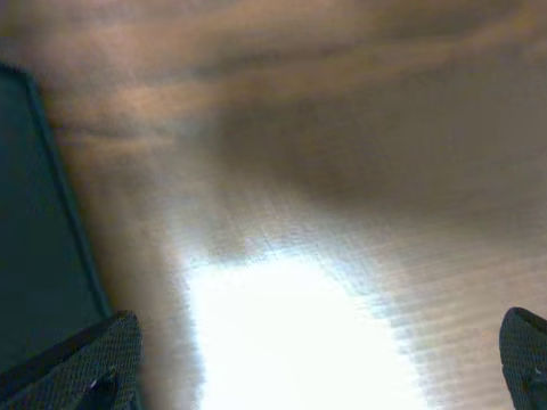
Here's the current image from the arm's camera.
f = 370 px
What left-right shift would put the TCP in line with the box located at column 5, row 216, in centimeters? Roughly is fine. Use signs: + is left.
10
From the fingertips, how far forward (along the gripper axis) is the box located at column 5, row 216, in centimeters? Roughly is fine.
3
